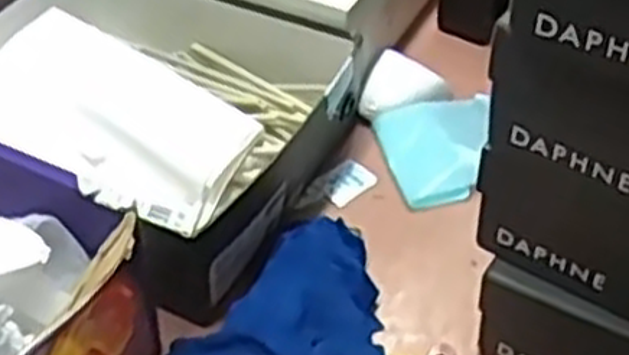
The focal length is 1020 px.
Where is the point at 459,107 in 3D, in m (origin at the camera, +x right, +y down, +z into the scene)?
(0.125, -0.060, 0.881)

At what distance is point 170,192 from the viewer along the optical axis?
806 millimetres

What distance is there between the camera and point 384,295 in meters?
0.755

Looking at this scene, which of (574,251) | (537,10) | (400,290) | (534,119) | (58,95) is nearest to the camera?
(537,10)

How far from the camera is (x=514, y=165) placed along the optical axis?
1.970 ft

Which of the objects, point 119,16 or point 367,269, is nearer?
point 367,269

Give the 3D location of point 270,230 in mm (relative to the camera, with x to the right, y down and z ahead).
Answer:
(-33, 39, 766)

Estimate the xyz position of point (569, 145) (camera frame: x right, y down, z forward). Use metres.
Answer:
(0.138, -0.018, 0.559)

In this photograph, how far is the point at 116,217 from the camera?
0.629m

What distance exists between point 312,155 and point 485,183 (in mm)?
257

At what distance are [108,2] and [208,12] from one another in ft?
0.322

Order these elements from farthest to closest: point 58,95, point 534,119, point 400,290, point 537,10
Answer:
point 58,95
point 400,290
point 534,119
point 537,10

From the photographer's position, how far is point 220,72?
0.899m

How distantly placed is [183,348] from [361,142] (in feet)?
0.834

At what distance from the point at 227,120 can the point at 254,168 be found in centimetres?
4.4

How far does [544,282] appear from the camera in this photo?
25.46 inches

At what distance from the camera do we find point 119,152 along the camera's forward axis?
2.702 feet

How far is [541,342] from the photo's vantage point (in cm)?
67.7

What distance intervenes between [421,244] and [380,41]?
7.94 inches

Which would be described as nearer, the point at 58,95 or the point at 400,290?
the point at 400,290

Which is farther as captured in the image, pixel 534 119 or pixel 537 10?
pixel 534 119

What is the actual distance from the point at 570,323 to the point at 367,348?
13.8 centimetres

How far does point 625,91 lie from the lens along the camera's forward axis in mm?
501
